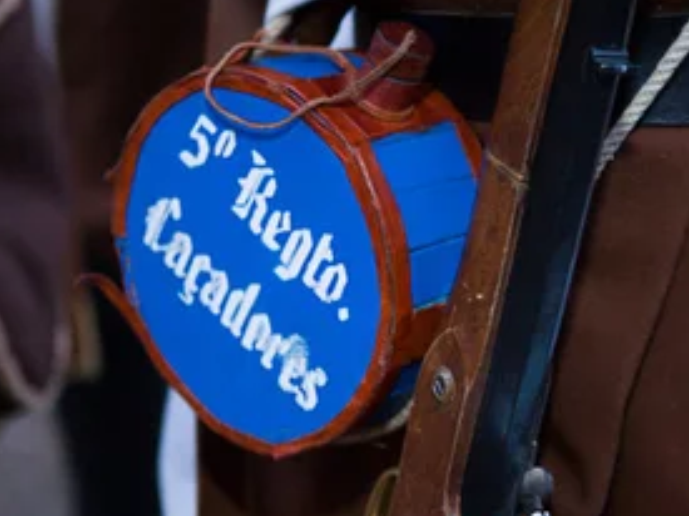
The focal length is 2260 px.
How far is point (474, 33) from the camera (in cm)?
96.5
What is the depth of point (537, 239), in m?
0.899
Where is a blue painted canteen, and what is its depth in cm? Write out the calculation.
Pixel: (294, 234)
Edges: (244, 444), (339, 53)
Span in the image = sqrt((339 - 244)^2 + (444 - 53)^2) = 402 px
Real span: about 16.9 cm
Depth = focal length * real span / span in the image = 2260 * 16.9 / 402 = 95.0 cm
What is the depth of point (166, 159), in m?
0.982
